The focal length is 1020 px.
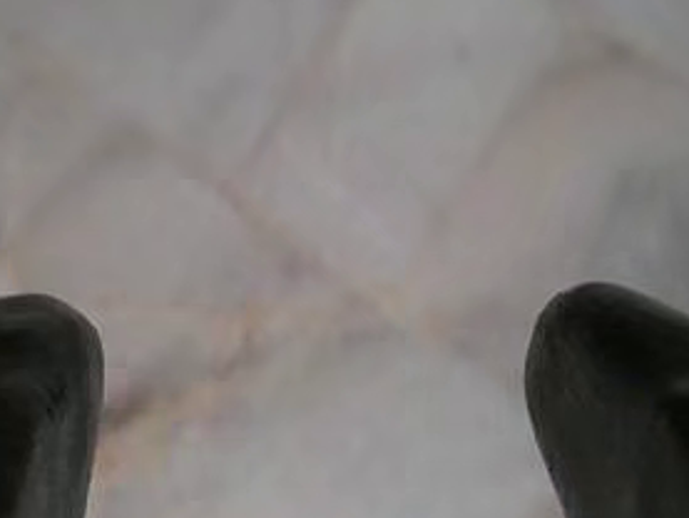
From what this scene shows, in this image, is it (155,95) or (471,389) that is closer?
(471,389)

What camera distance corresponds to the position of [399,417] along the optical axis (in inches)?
26.68

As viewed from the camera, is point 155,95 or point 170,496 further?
point 155,95

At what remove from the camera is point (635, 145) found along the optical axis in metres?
0.709

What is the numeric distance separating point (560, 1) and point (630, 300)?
26.86 inches

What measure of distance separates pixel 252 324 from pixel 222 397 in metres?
0.054

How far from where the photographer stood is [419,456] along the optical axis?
669 mm

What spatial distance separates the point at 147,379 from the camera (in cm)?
70.5

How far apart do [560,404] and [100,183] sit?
0.686 m

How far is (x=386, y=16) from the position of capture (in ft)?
2.485

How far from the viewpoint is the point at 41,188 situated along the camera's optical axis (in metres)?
0.758

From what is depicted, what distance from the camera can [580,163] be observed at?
2.327ft

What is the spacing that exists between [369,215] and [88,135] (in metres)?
0.227

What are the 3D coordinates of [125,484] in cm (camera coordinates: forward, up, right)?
(68.8, -15.7, -15.2)

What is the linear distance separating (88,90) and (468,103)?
0.290m

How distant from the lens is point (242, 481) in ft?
2.227

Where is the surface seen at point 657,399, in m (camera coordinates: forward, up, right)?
(0.081, -0.011, 0.024)

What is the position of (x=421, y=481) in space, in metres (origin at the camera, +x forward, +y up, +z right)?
(0.665, -0.146, 0.049)

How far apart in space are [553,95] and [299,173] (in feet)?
0.605

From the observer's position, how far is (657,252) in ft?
2.256
